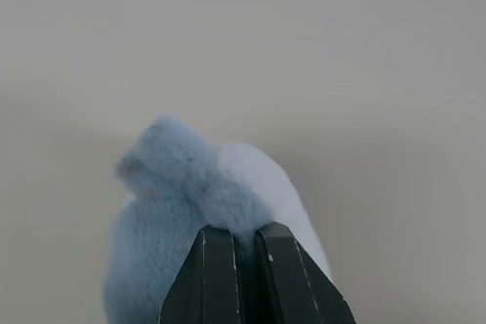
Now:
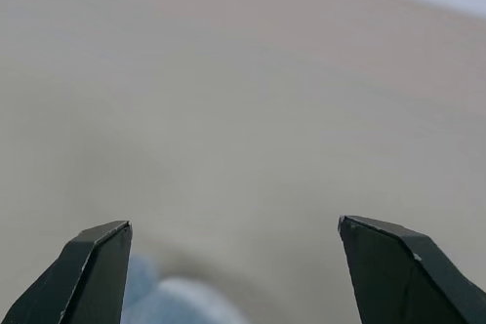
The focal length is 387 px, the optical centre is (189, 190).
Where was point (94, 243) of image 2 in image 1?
on the gripper
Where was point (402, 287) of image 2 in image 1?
on the gripper
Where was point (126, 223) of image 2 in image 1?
on the gripper
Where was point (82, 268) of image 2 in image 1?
on the gripper
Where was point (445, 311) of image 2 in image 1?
on the gripper
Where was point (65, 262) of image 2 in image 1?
on the gripper
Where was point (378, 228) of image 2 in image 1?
on the gripper
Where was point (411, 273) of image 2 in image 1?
on the gripper
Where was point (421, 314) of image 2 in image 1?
on the gripper
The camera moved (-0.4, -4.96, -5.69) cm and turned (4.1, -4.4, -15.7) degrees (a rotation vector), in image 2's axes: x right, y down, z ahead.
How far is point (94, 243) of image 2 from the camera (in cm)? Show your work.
Match in image 1: it moves with the camera, so can't triangulate
Depth ≈ 8.0 cm
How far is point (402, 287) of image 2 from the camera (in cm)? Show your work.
Match in image 1: it moves with the camera, so can't triangulate
Depth ≈ 7.6 cm
